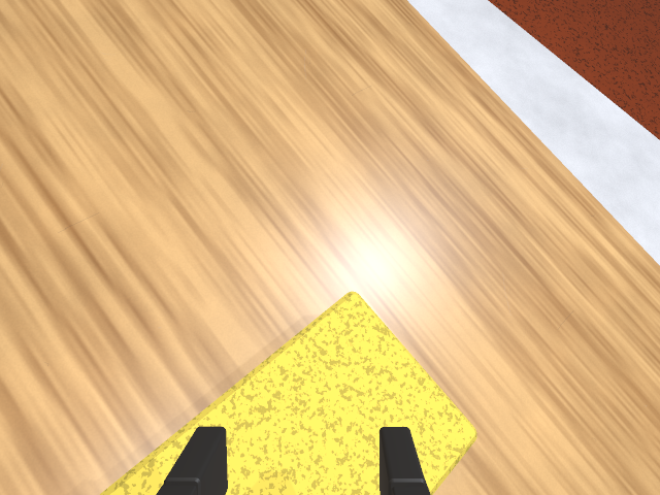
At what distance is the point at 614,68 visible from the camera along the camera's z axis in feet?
6.092

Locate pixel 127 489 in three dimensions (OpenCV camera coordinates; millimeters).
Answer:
(-58, 70, 144)

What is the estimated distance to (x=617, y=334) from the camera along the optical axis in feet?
0.862

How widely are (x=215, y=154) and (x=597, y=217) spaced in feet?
0.734

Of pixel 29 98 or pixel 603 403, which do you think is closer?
pixel 29 98

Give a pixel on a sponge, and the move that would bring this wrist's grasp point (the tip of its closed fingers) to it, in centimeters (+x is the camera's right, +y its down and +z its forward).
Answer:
(322, 415), offset (0.4, 0.2, 4.0)

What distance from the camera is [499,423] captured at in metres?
0.220

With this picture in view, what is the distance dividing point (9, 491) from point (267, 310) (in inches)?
4.13

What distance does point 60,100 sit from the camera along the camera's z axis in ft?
0.739

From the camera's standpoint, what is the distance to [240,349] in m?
0.201

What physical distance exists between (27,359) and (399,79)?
0.237 meters

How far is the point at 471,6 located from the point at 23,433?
1.193 feet

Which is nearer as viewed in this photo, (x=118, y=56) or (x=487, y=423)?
(x=487, y=423)

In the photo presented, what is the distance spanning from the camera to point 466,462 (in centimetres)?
20.8

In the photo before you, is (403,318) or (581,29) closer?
(403,318)

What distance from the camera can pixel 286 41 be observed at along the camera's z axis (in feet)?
0.932

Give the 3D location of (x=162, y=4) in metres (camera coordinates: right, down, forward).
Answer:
(-0.090, -0.130, 0.269)

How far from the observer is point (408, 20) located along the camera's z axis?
1.071ft
